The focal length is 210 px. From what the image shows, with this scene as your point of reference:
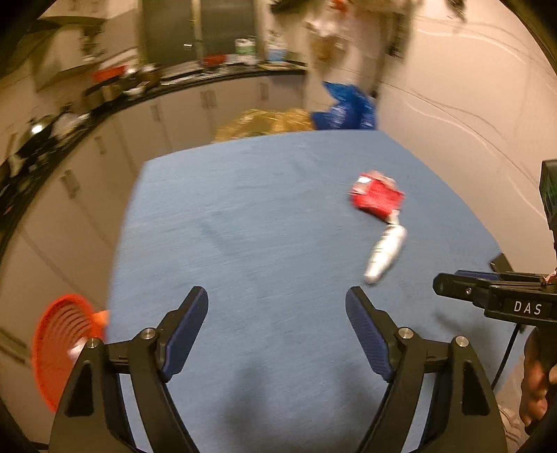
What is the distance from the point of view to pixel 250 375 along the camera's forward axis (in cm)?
17.4

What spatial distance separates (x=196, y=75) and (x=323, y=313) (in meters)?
1.88

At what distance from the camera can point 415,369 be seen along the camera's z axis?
51 mm

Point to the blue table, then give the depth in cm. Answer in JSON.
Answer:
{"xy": [265, 216], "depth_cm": 32.0}

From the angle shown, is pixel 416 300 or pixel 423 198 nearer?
pixel 416 300

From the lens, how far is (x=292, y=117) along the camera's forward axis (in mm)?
845

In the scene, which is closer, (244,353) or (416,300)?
(244,353)

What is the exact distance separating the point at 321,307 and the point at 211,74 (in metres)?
1.64

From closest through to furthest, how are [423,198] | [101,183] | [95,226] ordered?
[423,198]
[95,226]
[101,183]

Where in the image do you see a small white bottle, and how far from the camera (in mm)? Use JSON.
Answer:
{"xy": [385, 253], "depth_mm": 246}

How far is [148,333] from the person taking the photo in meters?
0.07

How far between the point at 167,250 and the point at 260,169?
23.0 centimetres

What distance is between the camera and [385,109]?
0.67 metres

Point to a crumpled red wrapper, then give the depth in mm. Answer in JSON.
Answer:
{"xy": [376, 198], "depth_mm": 326}

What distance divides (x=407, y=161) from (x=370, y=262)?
378 mm

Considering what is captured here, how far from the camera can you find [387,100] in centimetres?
63.6

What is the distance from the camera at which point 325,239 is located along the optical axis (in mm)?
290

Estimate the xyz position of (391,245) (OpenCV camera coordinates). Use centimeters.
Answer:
(14.9, 1.8, 25.0)

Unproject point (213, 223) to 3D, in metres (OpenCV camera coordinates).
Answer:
(-0.095, -0.012, 0.309)

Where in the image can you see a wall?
[469,104]

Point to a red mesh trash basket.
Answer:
[57,352]

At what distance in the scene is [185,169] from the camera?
41.3cm
